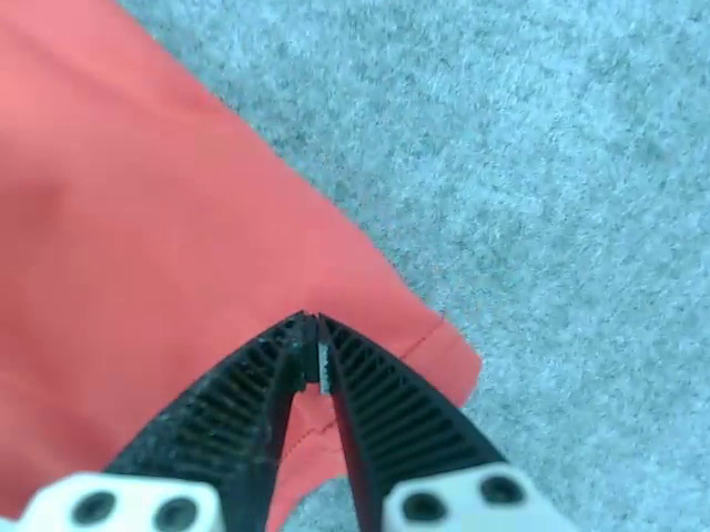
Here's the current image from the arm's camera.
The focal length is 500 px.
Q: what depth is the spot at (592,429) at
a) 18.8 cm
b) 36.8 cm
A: a
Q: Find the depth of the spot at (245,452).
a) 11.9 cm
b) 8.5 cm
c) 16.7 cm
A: b
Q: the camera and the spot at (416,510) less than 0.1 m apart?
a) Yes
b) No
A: a
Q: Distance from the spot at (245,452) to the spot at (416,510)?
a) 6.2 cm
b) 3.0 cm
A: b
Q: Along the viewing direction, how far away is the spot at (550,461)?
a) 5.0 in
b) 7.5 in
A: b
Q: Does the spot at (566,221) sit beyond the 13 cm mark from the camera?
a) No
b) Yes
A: b
